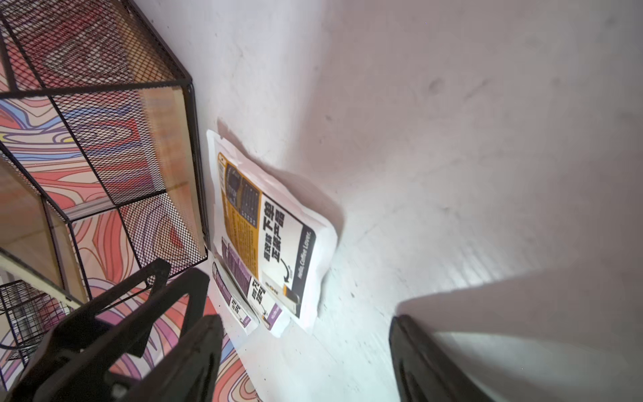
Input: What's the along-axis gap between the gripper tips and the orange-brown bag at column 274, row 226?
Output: 5.7 centimeters
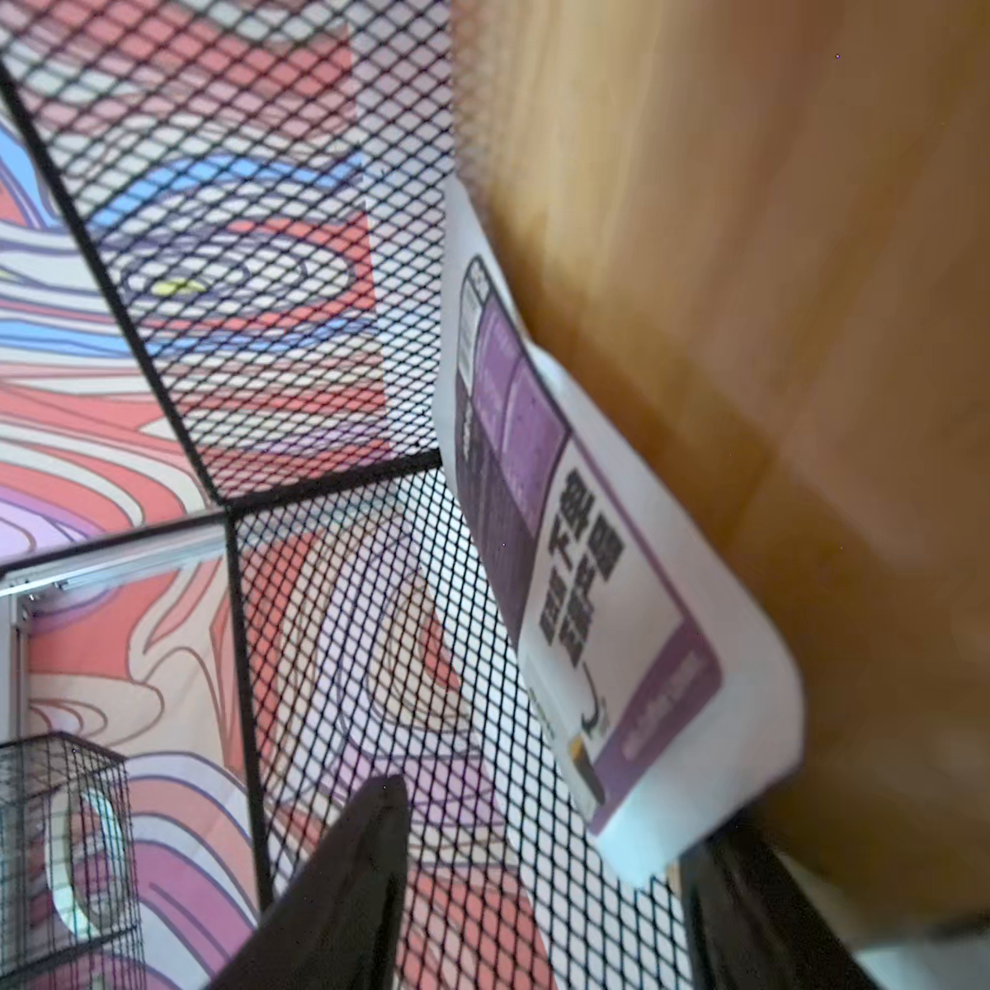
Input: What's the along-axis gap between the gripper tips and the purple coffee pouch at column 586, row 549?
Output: 2.2 centimeters
